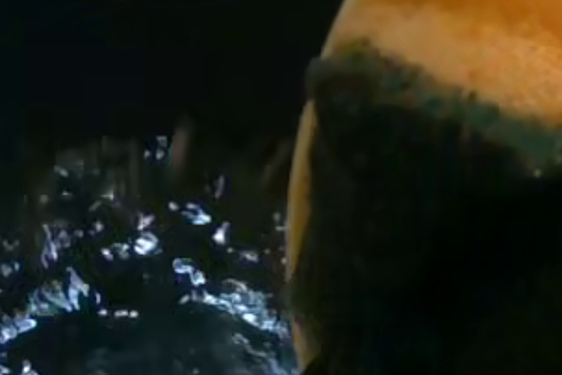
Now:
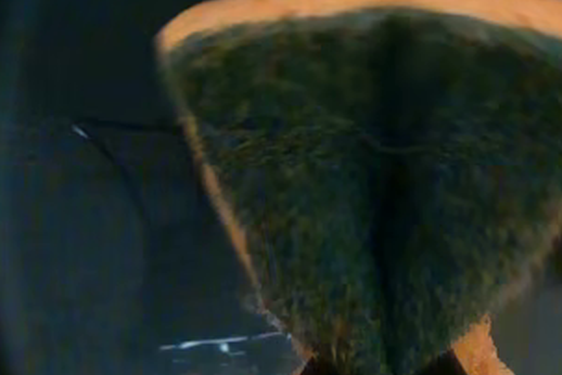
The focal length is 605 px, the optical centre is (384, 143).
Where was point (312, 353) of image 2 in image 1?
on the gripper
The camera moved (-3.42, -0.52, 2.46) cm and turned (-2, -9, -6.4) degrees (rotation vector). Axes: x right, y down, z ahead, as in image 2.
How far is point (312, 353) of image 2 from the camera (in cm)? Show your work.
Match in image 1: it moves with the camera, so can't triangulate
Estimated depth ≈ 7.9 cm
